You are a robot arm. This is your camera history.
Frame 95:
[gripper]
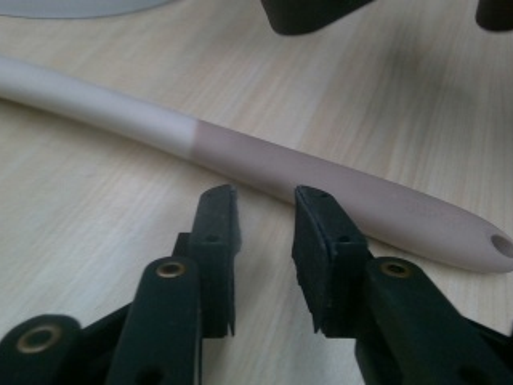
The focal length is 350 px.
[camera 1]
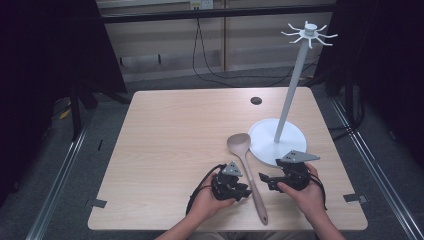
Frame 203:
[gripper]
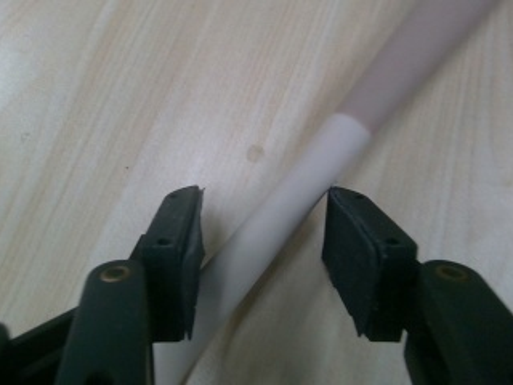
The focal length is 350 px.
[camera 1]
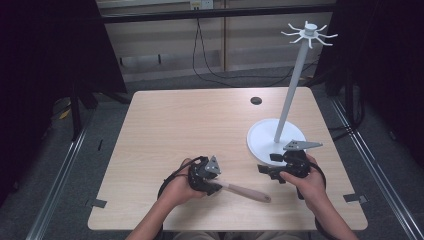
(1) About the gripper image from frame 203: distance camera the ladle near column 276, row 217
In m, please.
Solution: 0.096m
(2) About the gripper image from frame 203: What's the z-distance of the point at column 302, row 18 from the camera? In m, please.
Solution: 0.140m
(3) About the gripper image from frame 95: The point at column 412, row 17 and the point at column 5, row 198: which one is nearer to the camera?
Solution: The point at column 5, row 198
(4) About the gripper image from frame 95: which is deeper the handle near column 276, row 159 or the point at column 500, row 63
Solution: The point at column 500, row 63
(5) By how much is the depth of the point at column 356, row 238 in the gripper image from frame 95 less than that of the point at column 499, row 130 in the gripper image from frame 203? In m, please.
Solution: 0.055m
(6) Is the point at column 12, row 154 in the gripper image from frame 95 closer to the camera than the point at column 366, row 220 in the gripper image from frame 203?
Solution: Nope
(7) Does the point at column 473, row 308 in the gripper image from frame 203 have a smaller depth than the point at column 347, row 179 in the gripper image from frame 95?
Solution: Yep
